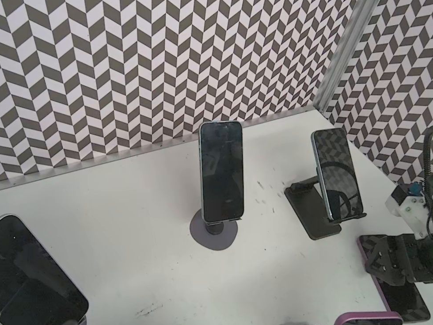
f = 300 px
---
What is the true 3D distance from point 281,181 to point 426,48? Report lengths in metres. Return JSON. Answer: {"value_m": 0.408}
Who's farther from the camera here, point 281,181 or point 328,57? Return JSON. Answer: {"value": "point 328,57"}
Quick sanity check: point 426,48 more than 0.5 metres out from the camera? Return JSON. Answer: {"value": true}
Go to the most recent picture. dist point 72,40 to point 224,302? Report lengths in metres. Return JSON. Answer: {"value_m": 0.435}
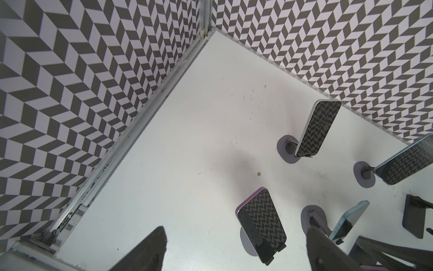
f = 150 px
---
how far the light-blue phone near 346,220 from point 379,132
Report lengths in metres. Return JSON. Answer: {"value_m": 0.482}
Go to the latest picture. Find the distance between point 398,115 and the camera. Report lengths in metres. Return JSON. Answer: {"value_m": 0.550}
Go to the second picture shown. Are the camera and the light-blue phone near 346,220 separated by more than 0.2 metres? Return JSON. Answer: {"value": true}
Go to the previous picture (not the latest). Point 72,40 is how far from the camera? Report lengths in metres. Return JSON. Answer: {"value_m": 0.453}
